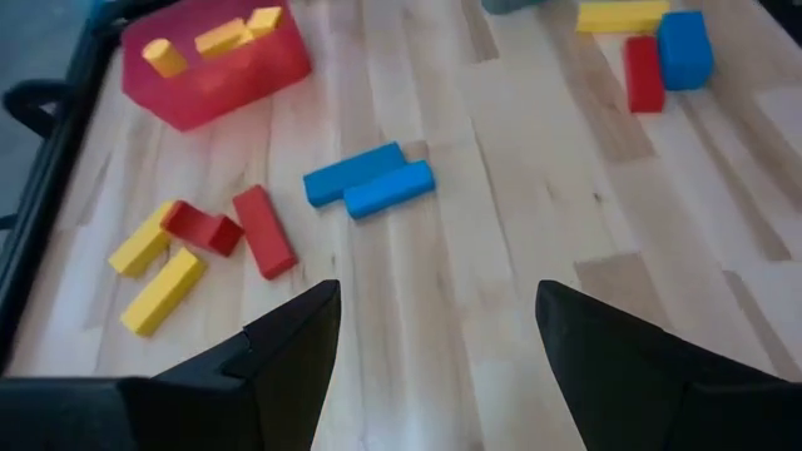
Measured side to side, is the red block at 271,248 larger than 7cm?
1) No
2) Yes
1
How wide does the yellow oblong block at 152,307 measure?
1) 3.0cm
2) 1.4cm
1
